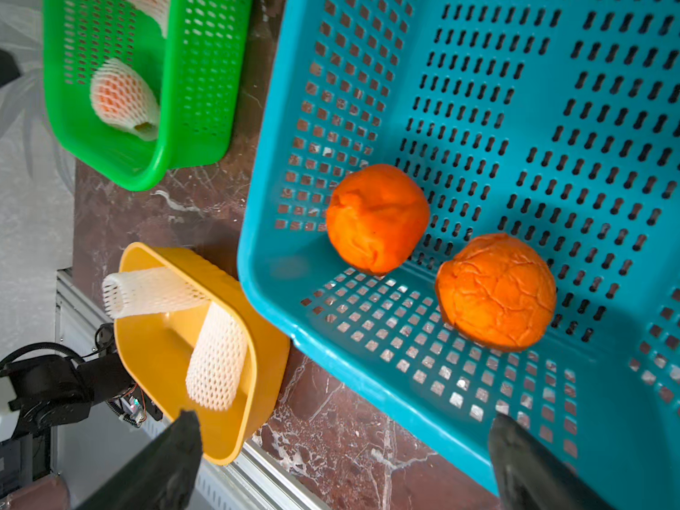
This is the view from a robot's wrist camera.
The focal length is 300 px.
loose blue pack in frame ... No.
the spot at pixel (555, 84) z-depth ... 8 inches.
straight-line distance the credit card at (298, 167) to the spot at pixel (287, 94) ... Not in frame.
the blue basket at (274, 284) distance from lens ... 8 inches.
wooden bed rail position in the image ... Not in this picture.
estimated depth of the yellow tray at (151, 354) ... 16 inches.
